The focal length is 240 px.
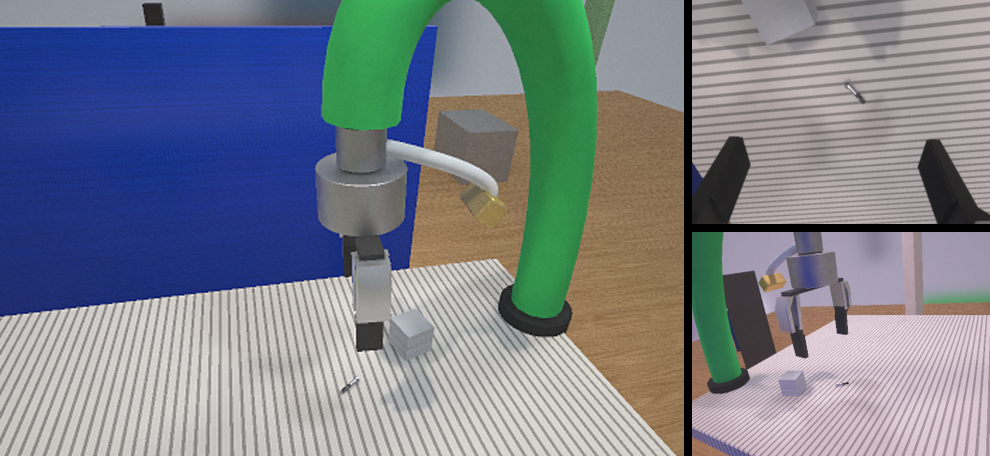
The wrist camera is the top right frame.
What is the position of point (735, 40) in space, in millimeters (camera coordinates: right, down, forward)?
(-89, -61, 201)

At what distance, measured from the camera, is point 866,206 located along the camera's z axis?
332mm

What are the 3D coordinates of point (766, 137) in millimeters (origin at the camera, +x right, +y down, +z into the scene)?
(-83, 28, 261)

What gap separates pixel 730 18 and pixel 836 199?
9.84 inches

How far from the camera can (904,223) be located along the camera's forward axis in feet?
1.169

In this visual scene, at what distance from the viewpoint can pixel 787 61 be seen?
0.212 metres

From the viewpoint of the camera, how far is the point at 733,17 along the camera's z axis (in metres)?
0.191

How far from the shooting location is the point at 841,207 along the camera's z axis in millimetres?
333

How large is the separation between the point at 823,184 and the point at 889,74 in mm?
168

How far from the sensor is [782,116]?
0.807 ft

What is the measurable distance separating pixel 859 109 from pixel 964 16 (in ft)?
0.391

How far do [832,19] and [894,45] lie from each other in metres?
0.057

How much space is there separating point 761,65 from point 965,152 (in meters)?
0.241

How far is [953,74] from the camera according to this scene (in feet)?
0.728

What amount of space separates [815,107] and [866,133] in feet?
0.209

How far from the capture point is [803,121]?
0.818ft

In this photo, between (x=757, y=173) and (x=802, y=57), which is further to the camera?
(x=757, y=173)

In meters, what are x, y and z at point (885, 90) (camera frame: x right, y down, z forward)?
(0.042, -0.021, 0.230)

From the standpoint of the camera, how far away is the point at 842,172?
11.53 inches
